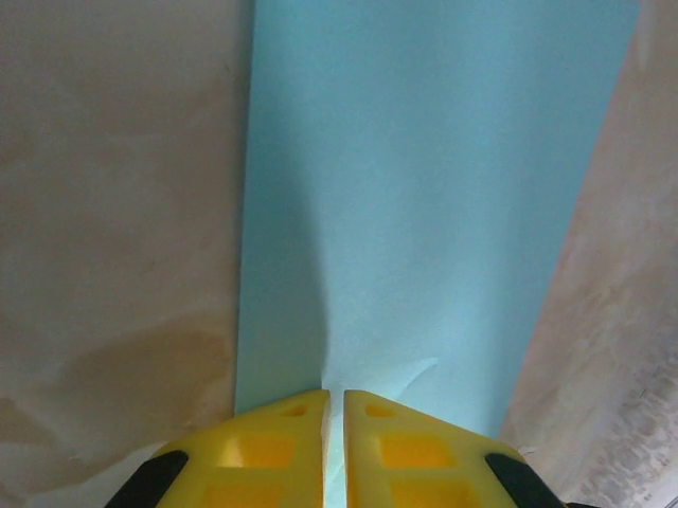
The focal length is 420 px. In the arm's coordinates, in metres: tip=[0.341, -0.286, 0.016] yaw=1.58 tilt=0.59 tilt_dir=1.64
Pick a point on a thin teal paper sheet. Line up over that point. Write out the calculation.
Thin teal paper sheet: pixel (422, 138)
Spot straight below the gripper: (332, 405)
Gap right in the image ≈ 0.020 m
Gap up in the image ≈ 0.058 m
Image right, in the arm's axes = (cos(yaw), sin(yaw)) = (cos(1.58), sin(1.58)) = (-0.009, 1.000)
Image up, in the arm's axes = (-sin(yaw), cos(yaw)) = (-1.000, -0.009)
Move = gap right × image right + gap up × image up = 0.020 × (-0.009, 1.000) + 0.058 × (-1.000, -0.009) = (-0.058, 0.019) m
Goal = tip + move = (0.341, -0.286) + (-0.058, 0.019) = (0.283, -0.267) m
Distance to move = √((-0.058)² + 0.019²) = 0.061 m
Lined up before moving (within 0.02 m)? 0.061 ≥ 0.02, so no
